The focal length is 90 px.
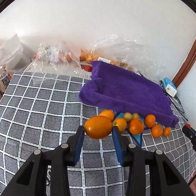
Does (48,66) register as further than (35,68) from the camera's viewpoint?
Yes

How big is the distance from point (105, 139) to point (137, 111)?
0.122 meters

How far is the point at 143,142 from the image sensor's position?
0.674ft

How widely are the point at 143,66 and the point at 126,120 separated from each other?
0.361 metres

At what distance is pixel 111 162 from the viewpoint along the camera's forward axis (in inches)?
6.07

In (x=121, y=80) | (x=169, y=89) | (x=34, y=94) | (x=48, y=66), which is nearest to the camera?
(x=34, y=94)

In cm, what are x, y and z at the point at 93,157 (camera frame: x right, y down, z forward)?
(-0.9, 11.7, 15.4)

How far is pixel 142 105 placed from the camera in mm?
297

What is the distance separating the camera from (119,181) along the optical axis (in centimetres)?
12.4

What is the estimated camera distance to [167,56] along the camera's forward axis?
452mm

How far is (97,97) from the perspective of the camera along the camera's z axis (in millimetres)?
225

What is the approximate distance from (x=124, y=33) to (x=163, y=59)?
1.059 feet

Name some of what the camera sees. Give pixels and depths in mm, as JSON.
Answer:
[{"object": "purple towel", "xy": [123, 92], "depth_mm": 316}]

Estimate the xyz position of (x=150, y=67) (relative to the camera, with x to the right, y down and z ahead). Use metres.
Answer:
(0.294, -0.178, 0.444)

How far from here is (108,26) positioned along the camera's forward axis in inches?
14.06

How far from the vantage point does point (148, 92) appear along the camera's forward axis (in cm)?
37.3

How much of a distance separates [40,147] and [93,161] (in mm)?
109

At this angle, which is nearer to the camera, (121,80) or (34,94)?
(34,94)
